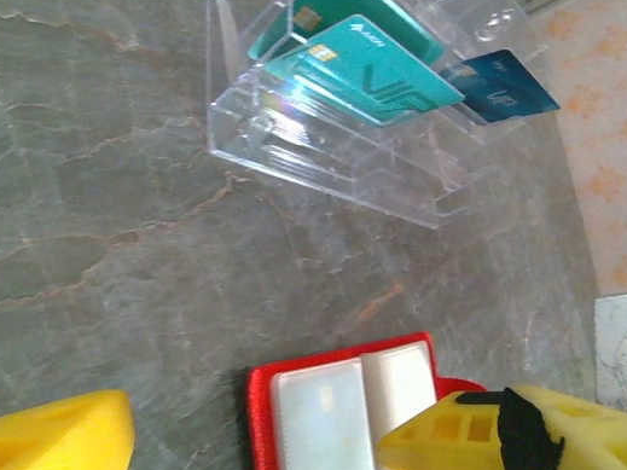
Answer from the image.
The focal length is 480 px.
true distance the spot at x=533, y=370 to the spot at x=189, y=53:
15 inches
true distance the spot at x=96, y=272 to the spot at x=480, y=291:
12 inches
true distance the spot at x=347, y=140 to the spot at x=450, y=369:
6 inches
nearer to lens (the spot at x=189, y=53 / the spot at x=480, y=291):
the spot at x=189, y=53
